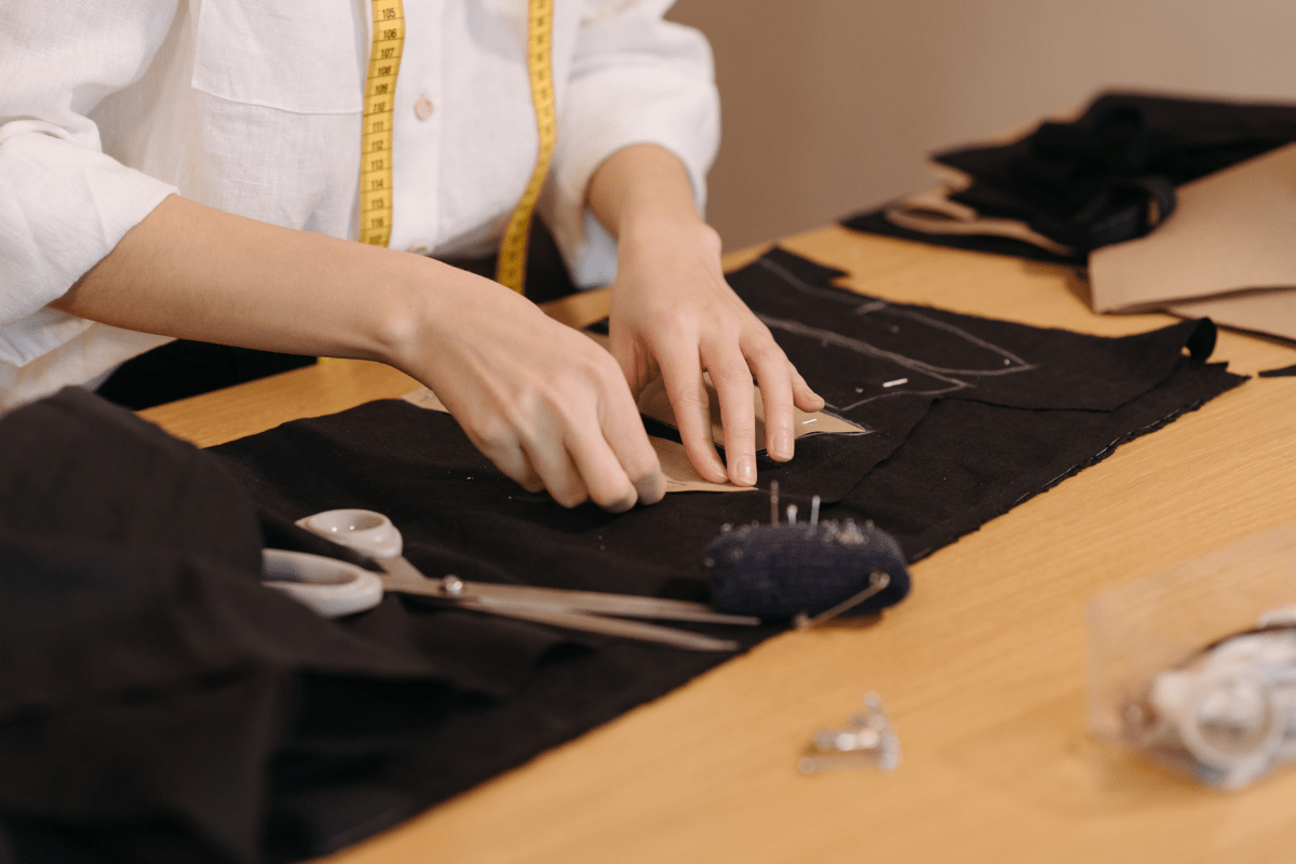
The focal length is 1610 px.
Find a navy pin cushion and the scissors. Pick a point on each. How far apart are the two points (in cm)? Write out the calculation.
Navy pin cushion: at (804, 567), depth ≈ 69.5 cm
Scissors: at (491, 598), depth ≈ 71.0 cm
Gap across the image ≈ 13.7 cm
Depth gap = 71.0 - 69.5 = 1.5 cm
Total distance = √(gap across the image² + depth gap²) = √(13.7² + 1.5²) = 13.8 cm
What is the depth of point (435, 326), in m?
0.818
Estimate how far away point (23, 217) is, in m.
0.817
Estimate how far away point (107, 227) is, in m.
0.835
